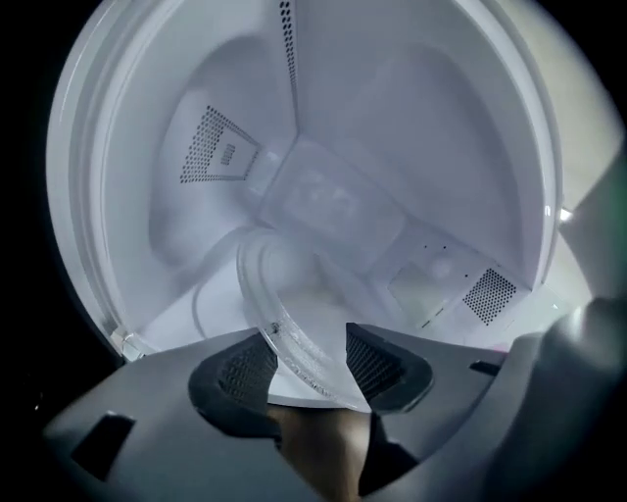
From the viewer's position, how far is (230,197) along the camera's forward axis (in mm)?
164

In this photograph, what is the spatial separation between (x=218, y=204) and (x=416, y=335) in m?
0.310

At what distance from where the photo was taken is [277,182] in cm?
24.8

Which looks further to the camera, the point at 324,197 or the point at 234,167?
the point at 324,197

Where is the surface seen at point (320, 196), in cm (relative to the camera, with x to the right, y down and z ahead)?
(1.4, -10.9, 27.2)

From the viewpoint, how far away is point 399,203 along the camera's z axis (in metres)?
0.255

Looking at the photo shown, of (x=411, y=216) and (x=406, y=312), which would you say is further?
(x=411, y=216)

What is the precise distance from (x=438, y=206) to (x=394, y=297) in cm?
16.9

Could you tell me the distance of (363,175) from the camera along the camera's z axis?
9.59 inches

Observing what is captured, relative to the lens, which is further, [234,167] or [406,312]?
[406,312]

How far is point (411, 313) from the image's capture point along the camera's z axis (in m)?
0.200

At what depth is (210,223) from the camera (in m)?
0.132

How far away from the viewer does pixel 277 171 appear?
9.12 inches

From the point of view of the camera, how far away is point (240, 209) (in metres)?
0.198

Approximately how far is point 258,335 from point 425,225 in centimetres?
31.0

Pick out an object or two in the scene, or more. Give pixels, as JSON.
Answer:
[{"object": "glass turntable plate", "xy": [289, 320]}]

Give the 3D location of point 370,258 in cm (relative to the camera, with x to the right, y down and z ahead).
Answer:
(13.3, 1.1, 33.1)

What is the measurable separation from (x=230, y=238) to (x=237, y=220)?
1.40 inches
